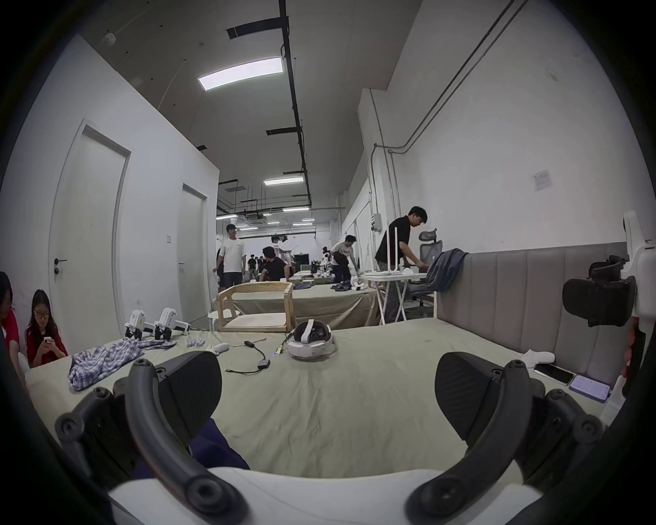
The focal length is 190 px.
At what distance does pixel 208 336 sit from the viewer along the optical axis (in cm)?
94.2

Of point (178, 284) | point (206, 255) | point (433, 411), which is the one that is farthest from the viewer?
point (206, 255)

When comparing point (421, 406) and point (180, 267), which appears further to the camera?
point (180, 267)

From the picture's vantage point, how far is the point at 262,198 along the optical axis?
7.530 metres

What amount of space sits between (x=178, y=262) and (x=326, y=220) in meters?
5.833

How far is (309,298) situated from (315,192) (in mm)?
6571

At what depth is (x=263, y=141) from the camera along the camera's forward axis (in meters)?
5.260

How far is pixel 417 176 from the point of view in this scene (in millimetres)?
3313

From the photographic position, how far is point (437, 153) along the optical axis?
8.253 feet

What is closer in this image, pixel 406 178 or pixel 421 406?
pixel 421 406

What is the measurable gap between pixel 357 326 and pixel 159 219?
2938 mm

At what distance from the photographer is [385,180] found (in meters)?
3.751

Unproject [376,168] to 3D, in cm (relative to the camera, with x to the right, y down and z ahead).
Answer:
(109.5, -214.6, 398.4)

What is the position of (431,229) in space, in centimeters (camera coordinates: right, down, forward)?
(182.4, -59.6, 310.5)

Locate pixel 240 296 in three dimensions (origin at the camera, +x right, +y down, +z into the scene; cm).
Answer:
(-103.4, 39.4, 213.1)

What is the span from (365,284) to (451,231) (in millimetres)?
1590

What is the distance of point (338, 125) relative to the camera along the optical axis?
504.0 centimetres

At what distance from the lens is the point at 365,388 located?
486 mm

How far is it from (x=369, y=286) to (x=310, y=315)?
849mm

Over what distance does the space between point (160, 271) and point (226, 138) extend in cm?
493.4

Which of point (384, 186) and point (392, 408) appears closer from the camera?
point (392, 408)

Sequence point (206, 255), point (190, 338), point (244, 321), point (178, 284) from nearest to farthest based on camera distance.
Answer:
point (190, 338)
point (244, 321)
point (178, 284)
point (206, 255)

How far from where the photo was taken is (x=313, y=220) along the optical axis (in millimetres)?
7540
